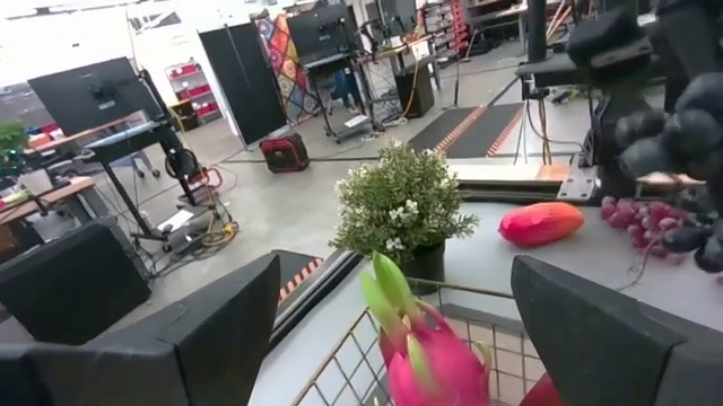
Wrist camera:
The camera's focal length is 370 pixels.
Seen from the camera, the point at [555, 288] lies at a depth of 3.4 inches.
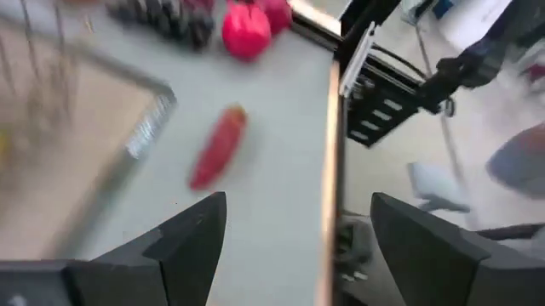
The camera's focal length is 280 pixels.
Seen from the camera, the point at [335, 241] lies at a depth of 13.6 inches.
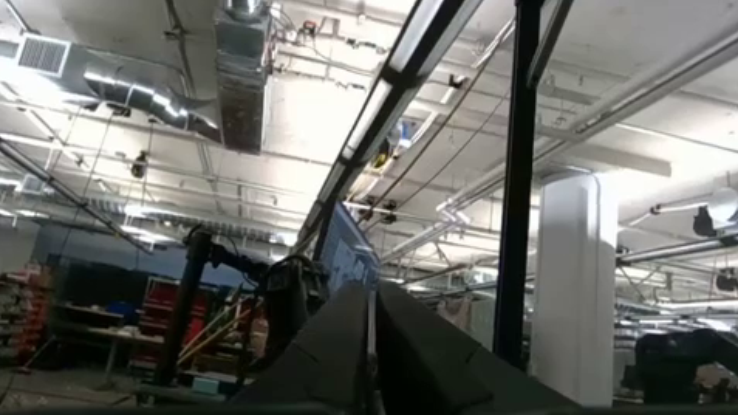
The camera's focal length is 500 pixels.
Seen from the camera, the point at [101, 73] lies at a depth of 113.6 inches.
